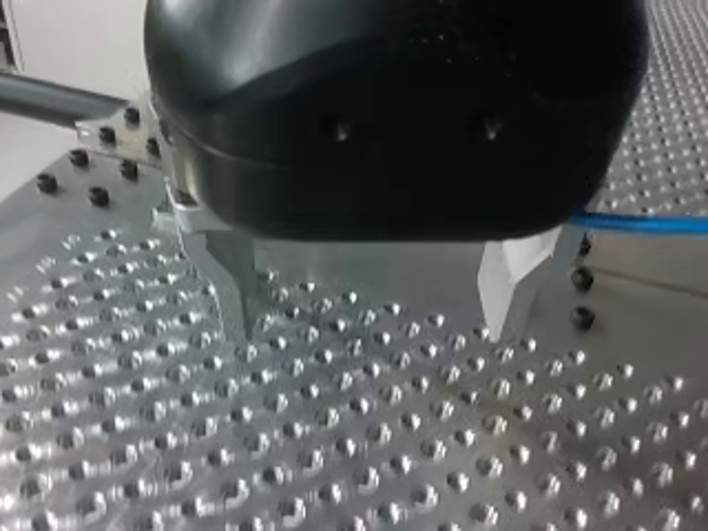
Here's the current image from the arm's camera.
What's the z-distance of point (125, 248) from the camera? That's 31.0 cm.
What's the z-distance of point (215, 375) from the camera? That's 25.5 cm.
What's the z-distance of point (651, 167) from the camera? That's 43.8 cm.
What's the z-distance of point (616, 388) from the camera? That's 27.8 cm.
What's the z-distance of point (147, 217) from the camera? That's 33.3 cm.
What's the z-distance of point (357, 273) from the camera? That's 31.7 cm.
